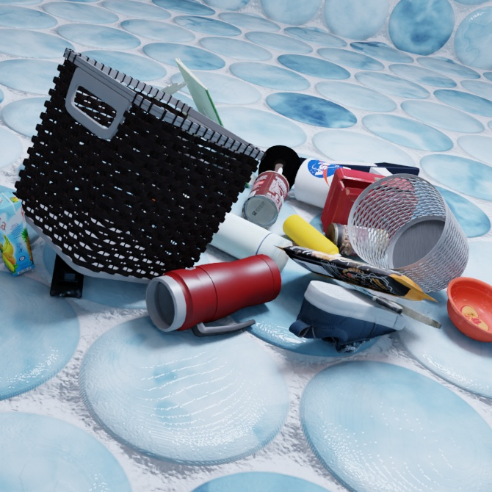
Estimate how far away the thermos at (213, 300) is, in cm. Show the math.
Edges: (146, 309), (281, 285)
Physical span parallel to the image plane ≈ 19.9 cm
Span in the image = √((281 - 146)² + (309 - 285)²) = 137 px
Focal length ≈ 670 px
Distance = focal length · physical span / span in the image = 670 · 19.9 / 137 = 97.3 cm
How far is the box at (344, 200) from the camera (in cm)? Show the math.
Edges: (327, 237), (415, 167)
Physical span parallel to the image plane ≈ 21.5 cm
Span in the image = √((415 - 327)² + (237 - 167)²) = 112 px
Distance = focal length · physical span / span in the image = 670 · 21.5 / 112 = 128.6 cm
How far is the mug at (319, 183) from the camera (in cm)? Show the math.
Edges: (323, 160), (304, 203)
Physical span parallel to the image plane ≈ 9.5 cm
Span in the image = √((323 - 304)² + (203 - 160)²) = 47 px
Distance = focal length · physical span / span in the image = 670 · 9.5 / 47 = 135.4 cm
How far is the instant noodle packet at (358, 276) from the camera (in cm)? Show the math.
Edges: (285, 252), (432, 297)
Physical span parallel to the image plane ≈ 23.9 cm
Span in the image = √((432 - 285)² + (297 - 252)²) = 154 px
Distance = focal length · physical span / span in the image = 670 · 23.9 / 154 = 104.0 cm
